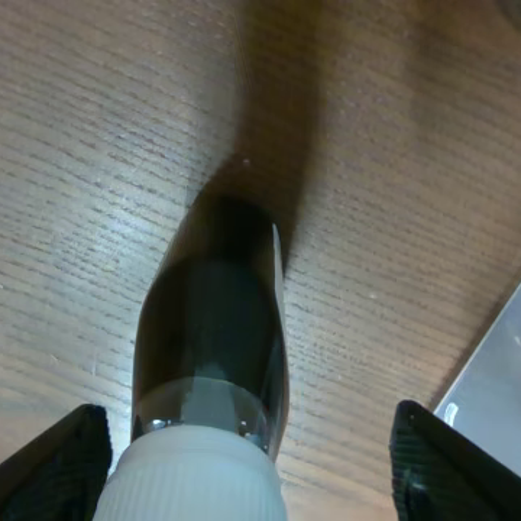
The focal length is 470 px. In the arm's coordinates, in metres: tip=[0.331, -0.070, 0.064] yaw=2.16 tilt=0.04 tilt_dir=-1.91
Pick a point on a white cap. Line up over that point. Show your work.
White cap: at (194, 472)
Where the gripper would land: (241, 269)
Error right in the image ≈ -0.004 m
Error up in the image ≈ 0.015 m, after correcting for the viewing angle (in raw pixels, the point is below the landing spot)
Image right, in the arm's axes = (cos(yaw), sin(yaw)) = (cos(2.16), sin(2.16)) = (-0.556, 0.831)
Image up, in the arm's axes = (-sin(yaw), cos(yaw)) = (-0.831, -0.556)
Move = error right * image right + error up * image up = -0.004 * (-0.556, 0.831) + 0.015 * (-0.831, -0.556) = (-0.010, -0.012) m
Goal = tip + move = (0.331, -0.070) + (-0.010, -0.012) = (0.321, -0.082) m
Distance to move = sqrt((-0.010)^2 + (-0.012)^2) = 0.016 m
Already lined up (within 0.02 m)? 0.016 < 0.02, so yes
